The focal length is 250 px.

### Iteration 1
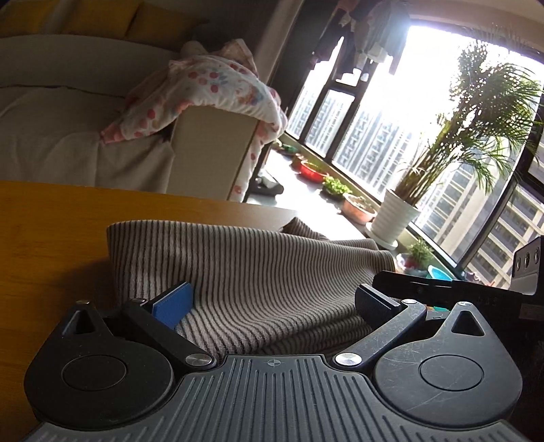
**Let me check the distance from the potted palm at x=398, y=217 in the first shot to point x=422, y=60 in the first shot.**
about 1.62 m

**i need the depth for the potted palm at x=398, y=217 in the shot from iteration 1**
about 1.75 m


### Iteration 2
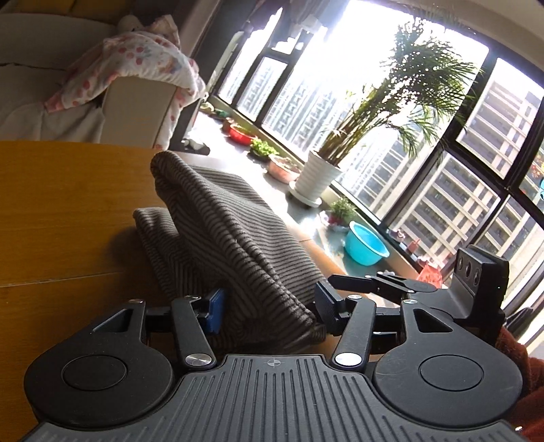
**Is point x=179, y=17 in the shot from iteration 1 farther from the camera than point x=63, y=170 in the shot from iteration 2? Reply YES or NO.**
YES

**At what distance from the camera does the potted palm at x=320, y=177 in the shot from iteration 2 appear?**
about 2.00 m

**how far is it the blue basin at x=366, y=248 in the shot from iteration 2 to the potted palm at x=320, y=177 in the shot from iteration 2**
about 0.68 m

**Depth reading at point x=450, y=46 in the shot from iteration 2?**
about 1.23 m

